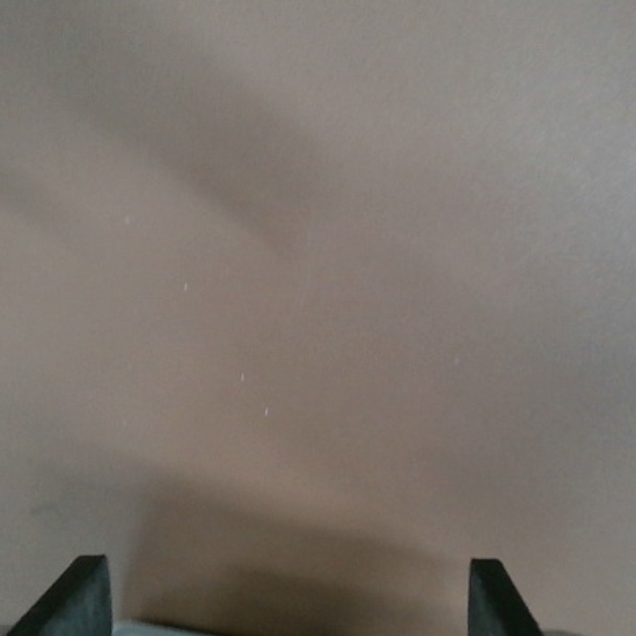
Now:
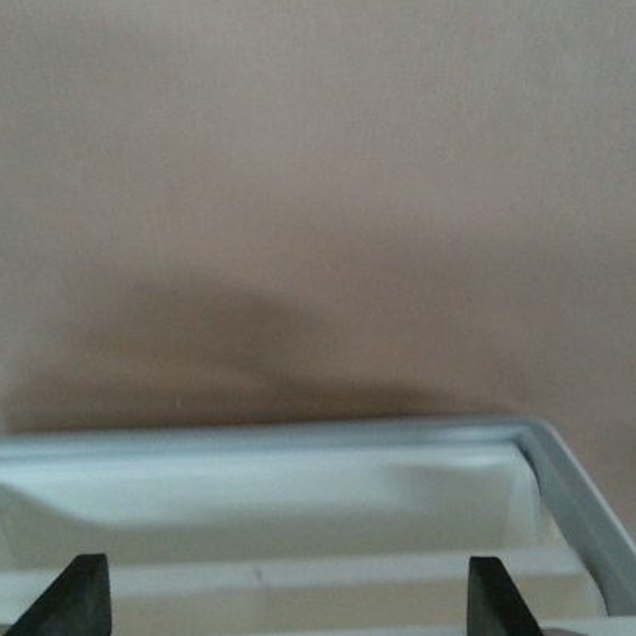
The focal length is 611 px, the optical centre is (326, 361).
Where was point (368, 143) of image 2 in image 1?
[425, 555]
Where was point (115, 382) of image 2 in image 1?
[225, 613]
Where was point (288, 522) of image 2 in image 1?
out of view
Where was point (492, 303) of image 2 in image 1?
[464, 632]
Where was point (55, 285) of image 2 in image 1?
[214, 565]
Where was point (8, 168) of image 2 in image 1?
[214, 514]
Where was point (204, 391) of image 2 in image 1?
[278, 629]
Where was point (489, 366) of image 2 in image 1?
out of view
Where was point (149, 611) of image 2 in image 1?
out of view
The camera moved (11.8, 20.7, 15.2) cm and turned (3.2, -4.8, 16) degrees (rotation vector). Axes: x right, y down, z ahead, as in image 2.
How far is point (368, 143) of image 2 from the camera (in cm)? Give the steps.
Match in image 1: (425, 555)
Lens distortion: small
Corrected for the turn = (425, 555) rotated by (-3.2, 4.8, -16) degrees = (537, 554)
Parallax in y = 554 - 143 = 411 px
Pixels from centre = 554 - 361 = 193 px
Depth = (focal length * move down - pixels from centre * move ahead) / parallax = (611 * 20.7 - 193 * 15.2) / 411 = (12647.7 - 2933.6) / 411 = 9714.1 / 411 = 23.6 cm
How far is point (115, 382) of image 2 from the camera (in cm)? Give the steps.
Match in image 1: (225, 613)
Lens distortion: small
Corrected for the turn = (225, 613) rotated by (-3.2, 4.8, -16) degrees = (354, 664)
Parallax in y = 664 - 382 = 282 px
Pixels from centre = 664 - 361 = 303 px
Depth = (focal length * move down - pixels from centre * move ahead) / parallax = (611 * 20.7 - 303 * 15.2) / 282 = (12647.7 - 4605.6) / 282 = 8042.1 / 282 = 28.5 cm
